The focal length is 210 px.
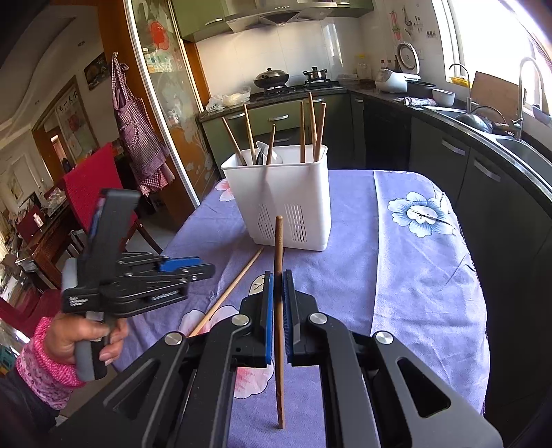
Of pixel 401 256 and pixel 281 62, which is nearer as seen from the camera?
pixel 401 256

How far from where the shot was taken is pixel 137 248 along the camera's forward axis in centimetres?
173.2

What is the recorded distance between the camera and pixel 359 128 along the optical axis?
149.0cm

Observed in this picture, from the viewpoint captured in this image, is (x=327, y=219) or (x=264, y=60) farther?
(x=264, y=60)

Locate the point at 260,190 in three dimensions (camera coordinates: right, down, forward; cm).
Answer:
(-1.9, -5.1, 28.9)

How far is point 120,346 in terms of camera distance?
160 mm

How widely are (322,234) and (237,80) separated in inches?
85.52

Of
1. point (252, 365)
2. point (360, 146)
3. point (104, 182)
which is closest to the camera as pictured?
point (252, 365)

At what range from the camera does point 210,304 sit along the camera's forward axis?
0.304m

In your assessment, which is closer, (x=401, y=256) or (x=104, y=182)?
(x=401, y=256)

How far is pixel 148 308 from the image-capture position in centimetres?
14.8

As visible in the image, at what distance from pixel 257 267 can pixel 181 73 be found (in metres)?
1.806

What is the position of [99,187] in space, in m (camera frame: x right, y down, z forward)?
(-0.987, -0.225, 0.889)

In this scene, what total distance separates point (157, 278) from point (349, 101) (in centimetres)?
184.7

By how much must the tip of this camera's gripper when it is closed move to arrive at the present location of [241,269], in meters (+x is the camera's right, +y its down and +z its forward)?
(-0.055, 0.033, 0.219)

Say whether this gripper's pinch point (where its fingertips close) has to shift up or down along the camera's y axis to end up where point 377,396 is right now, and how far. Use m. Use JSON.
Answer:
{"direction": "down", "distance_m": 0.020}

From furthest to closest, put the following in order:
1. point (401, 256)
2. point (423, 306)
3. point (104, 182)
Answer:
point (104, 182)
point (401, 256)
point (423, 306)

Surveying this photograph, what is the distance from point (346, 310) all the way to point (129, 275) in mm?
256

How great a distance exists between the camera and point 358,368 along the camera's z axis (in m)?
0.051

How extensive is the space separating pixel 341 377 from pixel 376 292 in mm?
246

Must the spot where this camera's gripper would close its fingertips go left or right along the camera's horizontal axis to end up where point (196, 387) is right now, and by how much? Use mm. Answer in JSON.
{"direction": "left", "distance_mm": 24}

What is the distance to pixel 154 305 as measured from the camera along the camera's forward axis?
153 millimetres

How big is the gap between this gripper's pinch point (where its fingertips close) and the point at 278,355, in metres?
0.043

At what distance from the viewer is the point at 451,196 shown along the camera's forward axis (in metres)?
0.625

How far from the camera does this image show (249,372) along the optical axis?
0.216 metres

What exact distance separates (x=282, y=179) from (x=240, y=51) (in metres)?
2.199

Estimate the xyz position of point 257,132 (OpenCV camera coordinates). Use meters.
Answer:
(-0.129, -0.757, 1.564)
